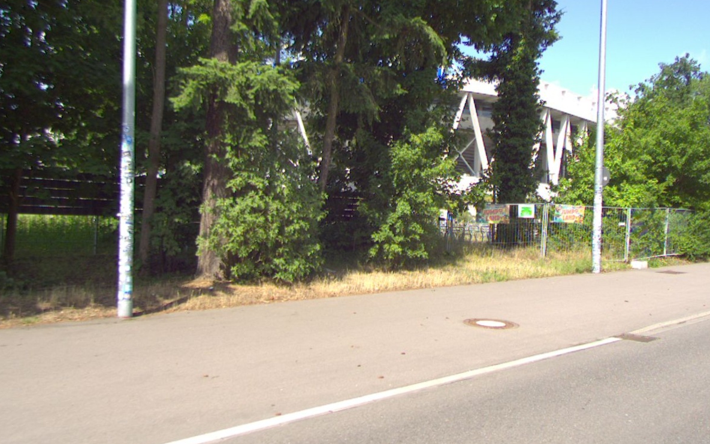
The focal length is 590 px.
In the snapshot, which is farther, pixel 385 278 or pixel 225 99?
pixel 385 278

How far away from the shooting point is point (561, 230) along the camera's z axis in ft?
75.2

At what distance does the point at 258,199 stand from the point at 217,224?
2.84ft

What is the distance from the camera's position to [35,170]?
37.6ft

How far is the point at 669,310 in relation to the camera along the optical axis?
1121cm

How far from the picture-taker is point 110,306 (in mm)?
9187

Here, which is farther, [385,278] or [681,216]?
[681,216]

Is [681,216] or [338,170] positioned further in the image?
[681,216]

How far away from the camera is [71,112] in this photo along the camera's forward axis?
1448cm

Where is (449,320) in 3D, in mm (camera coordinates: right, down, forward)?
(1471, 1469, 9249)

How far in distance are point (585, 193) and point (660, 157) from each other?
5.13m

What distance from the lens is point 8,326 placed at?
25.8 ft

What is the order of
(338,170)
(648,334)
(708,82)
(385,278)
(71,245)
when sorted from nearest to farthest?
(648,334), (385,278), (71,245), (338,170), (708,82)

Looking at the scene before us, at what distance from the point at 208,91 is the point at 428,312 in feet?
18.1

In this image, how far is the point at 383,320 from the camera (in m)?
9.09

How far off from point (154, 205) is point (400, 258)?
20.3 ft

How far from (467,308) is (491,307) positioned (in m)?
0.46

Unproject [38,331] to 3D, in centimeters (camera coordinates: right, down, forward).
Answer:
(-404, 134, 755)

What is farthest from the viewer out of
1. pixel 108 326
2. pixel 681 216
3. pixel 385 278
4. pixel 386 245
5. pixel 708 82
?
pixel 708 82

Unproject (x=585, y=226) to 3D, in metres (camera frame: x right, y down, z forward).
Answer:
(8.74, 0.18, 22.61)

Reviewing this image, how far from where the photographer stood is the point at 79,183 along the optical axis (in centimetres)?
1248

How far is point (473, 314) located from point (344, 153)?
8587mm

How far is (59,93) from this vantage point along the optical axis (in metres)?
13.2
